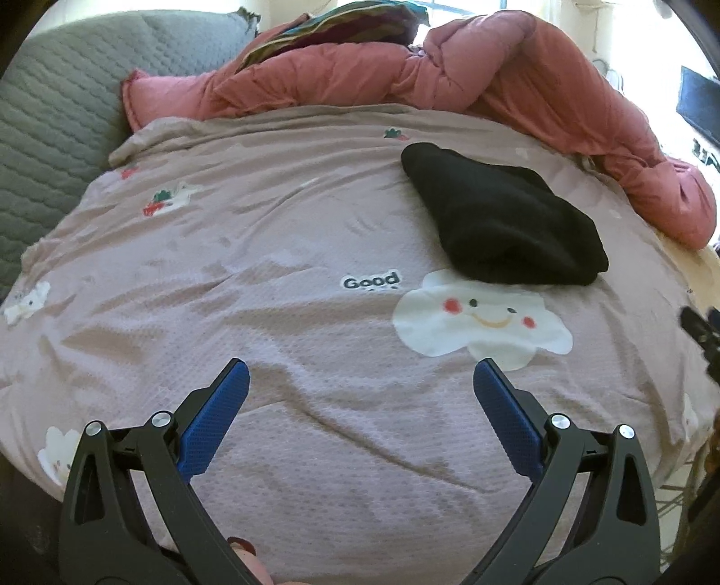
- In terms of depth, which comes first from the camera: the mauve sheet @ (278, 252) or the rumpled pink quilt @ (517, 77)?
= mauve sheet
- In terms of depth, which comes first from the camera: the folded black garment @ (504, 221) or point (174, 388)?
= point (174, 388)
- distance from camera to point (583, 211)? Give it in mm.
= 353
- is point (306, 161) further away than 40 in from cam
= No.
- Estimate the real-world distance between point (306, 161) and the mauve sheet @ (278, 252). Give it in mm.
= 215
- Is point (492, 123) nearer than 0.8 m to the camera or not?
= Yes.
